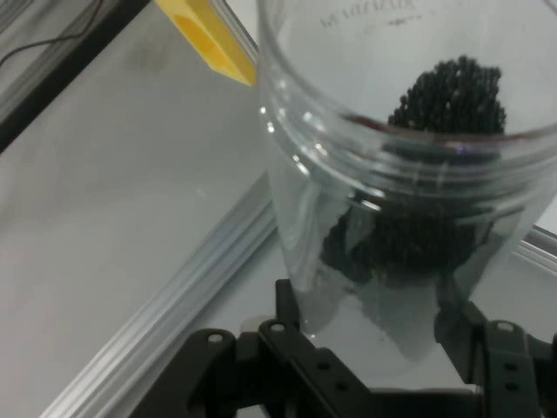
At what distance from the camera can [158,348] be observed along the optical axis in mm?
857

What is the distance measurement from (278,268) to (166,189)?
412mm

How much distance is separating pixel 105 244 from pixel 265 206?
439 mm

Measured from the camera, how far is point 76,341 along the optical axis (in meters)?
1.017

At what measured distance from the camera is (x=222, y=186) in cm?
108.3

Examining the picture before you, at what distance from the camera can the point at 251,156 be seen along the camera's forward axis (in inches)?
43.21

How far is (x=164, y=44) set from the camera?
1.548m

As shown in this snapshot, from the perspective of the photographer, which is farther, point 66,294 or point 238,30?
point 66,294

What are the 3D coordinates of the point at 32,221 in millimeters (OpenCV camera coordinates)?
(-611, 33, 1317)

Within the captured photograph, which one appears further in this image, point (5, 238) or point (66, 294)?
point (5, 238)

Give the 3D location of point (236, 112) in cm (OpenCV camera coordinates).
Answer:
(-9.8, -22.0, 120.6)

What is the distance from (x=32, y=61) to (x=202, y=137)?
3.949 feet

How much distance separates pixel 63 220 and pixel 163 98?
39.9 cm

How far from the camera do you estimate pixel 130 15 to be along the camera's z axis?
0.595 metres

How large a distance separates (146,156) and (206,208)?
29.3 centimetres

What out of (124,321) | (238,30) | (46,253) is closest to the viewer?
(238,30)

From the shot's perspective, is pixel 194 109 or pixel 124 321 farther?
pixel 194 109

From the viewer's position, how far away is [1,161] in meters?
1.575

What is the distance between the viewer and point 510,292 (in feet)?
2.143

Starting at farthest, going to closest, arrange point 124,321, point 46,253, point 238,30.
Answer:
point 46,253 → point 124,321 → point 238,30

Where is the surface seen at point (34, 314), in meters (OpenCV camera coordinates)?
(-0.512, 0.223, 1.114)

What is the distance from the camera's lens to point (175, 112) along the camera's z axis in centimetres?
132.0

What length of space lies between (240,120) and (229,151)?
9.1cm
